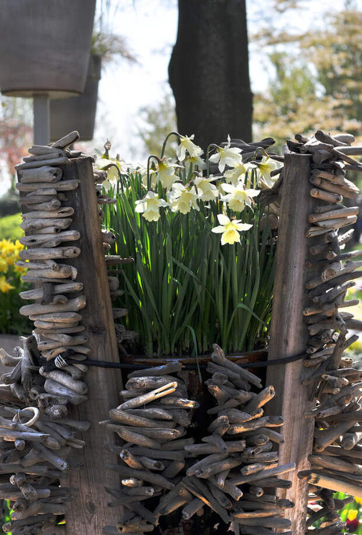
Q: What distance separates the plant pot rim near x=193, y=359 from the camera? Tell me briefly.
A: About 1.84 meters from the camera.
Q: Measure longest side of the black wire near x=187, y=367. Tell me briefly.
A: Best guess, 0.54 meters.
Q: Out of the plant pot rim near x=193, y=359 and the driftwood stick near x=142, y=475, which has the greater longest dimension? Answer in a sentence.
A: The plant pot rim wins.
